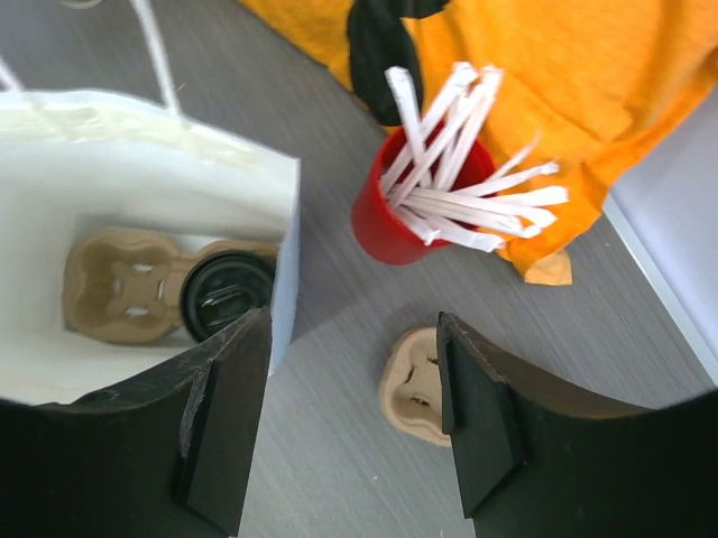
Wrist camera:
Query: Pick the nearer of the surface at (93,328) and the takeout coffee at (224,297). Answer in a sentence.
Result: The nearer one is the takeout coffee at (224,297).
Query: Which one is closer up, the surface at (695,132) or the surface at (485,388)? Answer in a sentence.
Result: The surface at (485,388) is nearer the lens.
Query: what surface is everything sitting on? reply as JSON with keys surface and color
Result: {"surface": "flat tabletop or floor with a wood-grain look", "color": "grey"}
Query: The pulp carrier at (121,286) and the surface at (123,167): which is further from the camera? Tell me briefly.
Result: Looks like the pulp carrier at (121,286).
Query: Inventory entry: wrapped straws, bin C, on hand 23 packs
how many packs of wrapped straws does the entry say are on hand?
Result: 23 packs
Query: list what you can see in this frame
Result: A white bag, a black-lidded cup, molded pulp carriers, a red cup of paper-wrapped sticks, an orange cloth and two black gripper fingers.
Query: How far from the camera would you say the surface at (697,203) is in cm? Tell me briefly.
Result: Close to 48.1 cm.
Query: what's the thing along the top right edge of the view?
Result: orange cloth with black markings
